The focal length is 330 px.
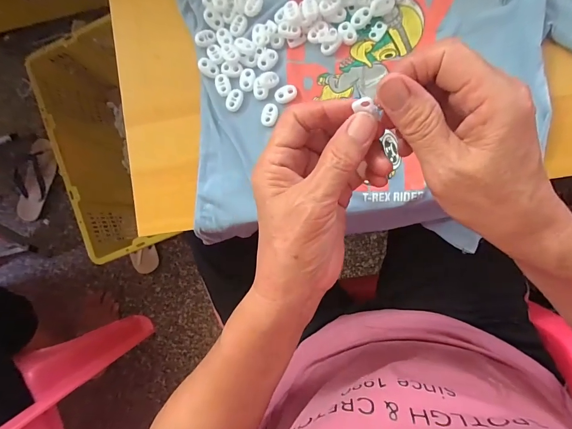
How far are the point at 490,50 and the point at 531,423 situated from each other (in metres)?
0.300

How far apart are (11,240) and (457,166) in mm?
1094

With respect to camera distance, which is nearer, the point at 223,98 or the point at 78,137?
the point at 223,98

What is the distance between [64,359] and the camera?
696mm

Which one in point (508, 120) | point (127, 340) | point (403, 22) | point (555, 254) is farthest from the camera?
point (127, 340)

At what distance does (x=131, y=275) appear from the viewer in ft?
3.003

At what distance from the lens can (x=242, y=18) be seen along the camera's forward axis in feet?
1.090

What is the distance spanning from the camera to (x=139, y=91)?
1.195 ft

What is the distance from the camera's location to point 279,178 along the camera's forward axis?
0.204 m

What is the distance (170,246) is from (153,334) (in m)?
0.252

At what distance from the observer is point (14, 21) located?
1035mm

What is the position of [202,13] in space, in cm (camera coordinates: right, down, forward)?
(-8.6, -20.5, 33.6)

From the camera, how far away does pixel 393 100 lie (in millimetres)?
180

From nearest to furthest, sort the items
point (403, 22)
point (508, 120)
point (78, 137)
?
point (508, 120) → point (403, 22) → point (78, 137)

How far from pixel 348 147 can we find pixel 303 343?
0.306 m

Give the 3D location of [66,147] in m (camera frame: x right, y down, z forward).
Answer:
(-0.477, -0.144, 0.712)

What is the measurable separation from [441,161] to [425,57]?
0.057m

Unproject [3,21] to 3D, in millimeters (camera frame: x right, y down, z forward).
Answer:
(-875, -597, 1016)

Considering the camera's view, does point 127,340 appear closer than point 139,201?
No

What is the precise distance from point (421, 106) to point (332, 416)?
19.9 centimetres

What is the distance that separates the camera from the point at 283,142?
0.209 m

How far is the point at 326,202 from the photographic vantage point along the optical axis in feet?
0.615
